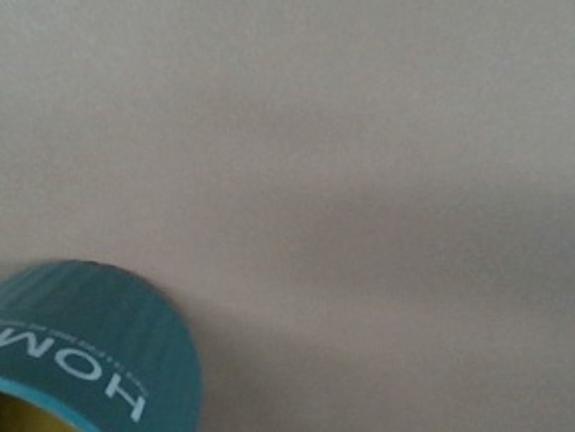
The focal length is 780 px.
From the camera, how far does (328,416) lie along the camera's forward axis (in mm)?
240

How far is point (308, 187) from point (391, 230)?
0.089 ft

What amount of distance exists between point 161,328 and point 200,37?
0.264 feet

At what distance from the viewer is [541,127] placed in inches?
8.84

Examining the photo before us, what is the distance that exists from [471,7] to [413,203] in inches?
2.17

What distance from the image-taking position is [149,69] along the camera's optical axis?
22.0 centimetres

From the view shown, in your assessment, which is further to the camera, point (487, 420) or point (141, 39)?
point (487, 420)

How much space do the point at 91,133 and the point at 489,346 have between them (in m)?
0.13

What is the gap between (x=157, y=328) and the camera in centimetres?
20.8

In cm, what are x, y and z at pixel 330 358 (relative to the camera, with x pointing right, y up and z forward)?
(1.3, -4.4, 23.6)

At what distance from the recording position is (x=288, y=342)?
23.5 cm

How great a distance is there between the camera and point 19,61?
0.718 feet

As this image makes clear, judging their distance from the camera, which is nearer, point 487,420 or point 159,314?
point 159,314

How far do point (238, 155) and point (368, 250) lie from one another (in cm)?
4.7

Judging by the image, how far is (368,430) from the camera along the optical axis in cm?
24.1

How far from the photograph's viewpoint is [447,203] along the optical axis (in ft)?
0.75

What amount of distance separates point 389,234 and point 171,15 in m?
0.09

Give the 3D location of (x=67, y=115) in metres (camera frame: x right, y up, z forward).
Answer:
(-0.063, 0.028, 0.222)

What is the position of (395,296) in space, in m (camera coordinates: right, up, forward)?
(0.032, -0.024, 0.233)

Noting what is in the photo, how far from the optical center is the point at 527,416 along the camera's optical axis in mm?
241
